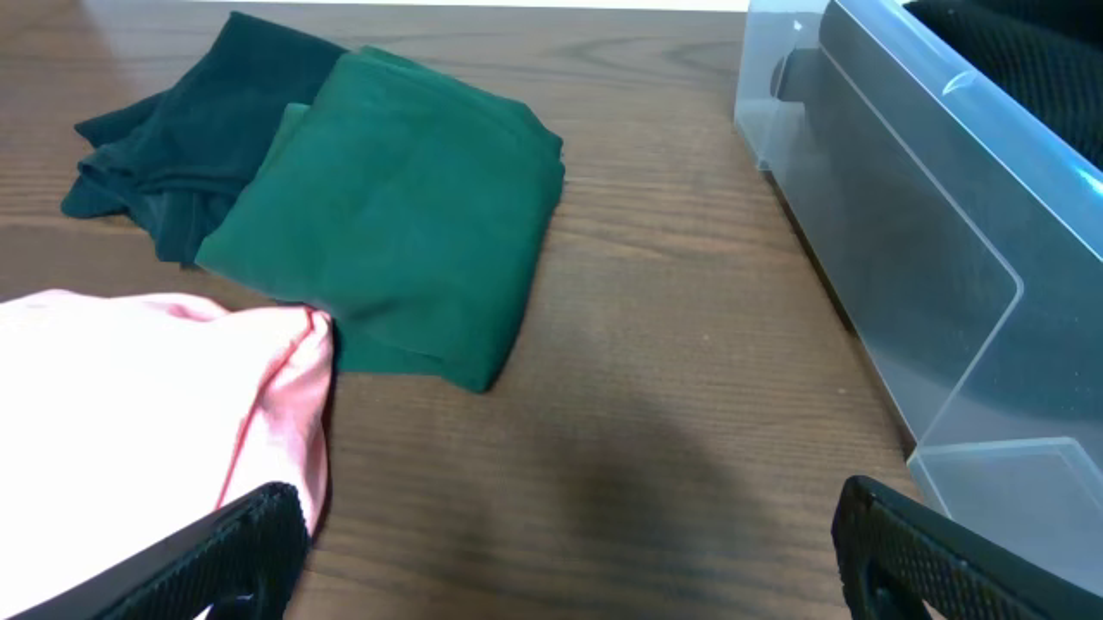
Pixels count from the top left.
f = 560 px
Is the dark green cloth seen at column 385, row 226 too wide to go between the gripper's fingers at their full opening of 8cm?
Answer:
yes
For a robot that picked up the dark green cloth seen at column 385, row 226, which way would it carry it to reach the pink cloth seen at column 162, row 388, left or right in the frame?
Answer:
left
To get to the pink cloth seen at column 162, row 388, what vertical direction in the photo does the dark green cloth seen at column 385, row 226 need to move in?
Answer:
down
